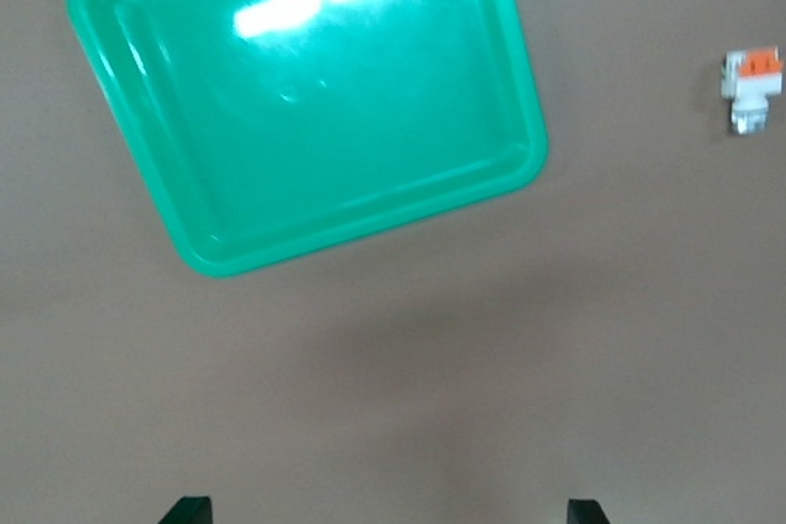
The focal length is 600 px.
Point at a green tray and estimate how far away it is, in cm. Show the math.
Pixel: (312, 70)
Opposite edges: (120, 125), (514, 6)
Apparent size = sqrt((514 - 120)^2 + (125 - 6)^2) = 412 px
Real size ≈ 32.9 cm
Depth = focal length * real size / apparent size = 600 * 32.9 / 412 = 47.9 cm
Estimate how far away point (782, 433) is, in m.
0.620
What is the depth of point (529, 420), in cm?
61.0
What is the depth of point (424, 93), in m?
0.506
